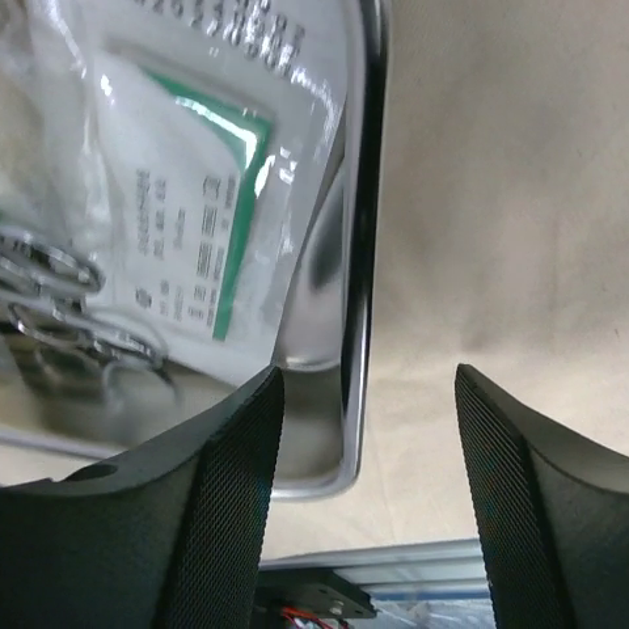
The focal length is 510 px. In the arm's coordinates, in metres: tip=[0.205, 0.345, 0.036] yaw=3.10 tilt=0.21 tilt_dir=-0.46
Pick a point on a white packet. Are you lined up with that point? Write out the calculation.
White packet: pixel (203, 197)
Spot straight below the gripper: (382, 336)
Error right in the image ≈ -0.046 m
Error up in the image ≈ 0.049 m
Image right, in the arm's axes = (cos(yaw), sin(yaw)) = (cos(3.10), sin(3.10)) = (-0.999, 0.042)
Image up, in the arm's axes = (-sin(yaw), cos(yaw)) = (-0.042, -0.999)
Move = error right × image right + error up × image up = -0.046 × (-0.999, 0.042) + 0.049 × (-0.042, -0.999) = (0.044, -0.051) m
Goal = tip + move = (0.205, 0.345) + (0.044, -0.051) = (0.249, 0.294) m
Length of the move = √(0.044² + (-0.051)²) = 0.067 m
Lined up (within 0.02 m)? 0.067 ≥ 0.02, so no
